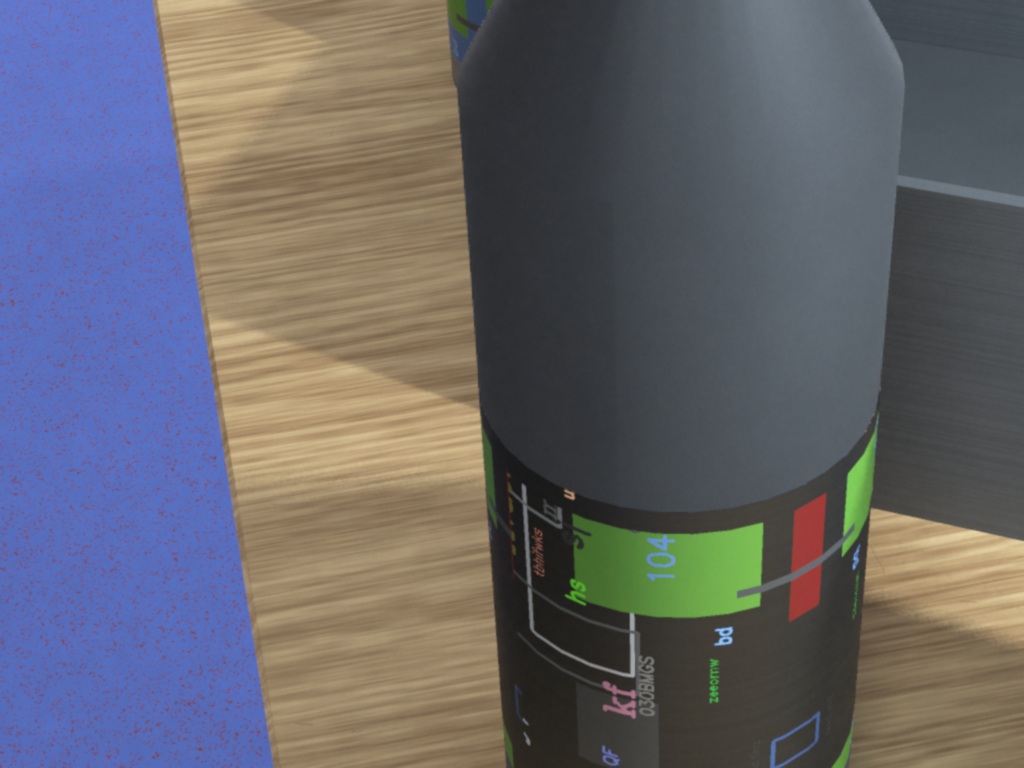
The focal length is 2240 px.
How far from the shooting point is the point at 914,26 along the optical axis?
865 mm

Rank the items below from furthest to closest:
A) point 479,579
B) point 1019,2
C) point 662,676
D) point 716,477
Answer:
1. point 1019,2
2. point 479,579
3. point 662,676
4. point 716,477

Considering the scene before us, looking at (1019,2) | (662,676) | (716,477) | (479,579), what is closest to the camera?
(716,477)

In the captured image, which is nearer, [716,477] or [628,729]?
[716,477]

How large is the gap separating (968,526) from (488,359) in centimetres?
25.1

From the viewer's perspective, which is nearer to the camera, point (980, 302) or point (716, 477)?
point (716, 477)

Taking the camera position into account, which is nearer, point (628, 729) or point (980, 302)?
point (628, 729)

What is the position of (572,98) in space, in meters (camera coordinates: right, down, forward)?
(0.011, -0.052, 0.411)

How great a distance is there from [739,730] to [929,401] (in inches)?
6.74

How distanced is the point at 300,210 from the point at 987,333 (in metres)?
0.284

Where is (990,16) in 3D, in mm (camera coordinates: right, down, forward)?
(182, -139, 851)

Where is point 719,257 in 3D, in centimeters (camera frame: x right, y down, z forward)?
(3.9, -2.4, 41.7)

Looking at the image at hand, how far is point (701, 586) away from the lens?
47.4 centimetres

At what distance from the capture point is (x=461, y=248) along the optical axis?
78.7 centimetres

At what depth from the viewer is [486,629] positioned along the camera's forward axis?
0.649 meters

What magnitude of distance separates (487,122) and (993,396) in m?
0.257

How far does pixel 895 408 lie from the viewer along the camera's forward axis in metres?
0.651

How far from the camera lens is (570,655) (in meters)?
0.500

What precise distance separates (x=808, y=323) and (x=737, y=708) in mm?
107

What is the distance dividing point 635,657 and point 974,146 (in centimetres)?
38.3

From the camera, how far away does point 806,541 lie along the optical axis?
0.476 m

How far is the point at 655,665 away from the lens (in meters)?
0.491

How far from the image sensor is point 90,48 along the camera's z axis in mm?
2287
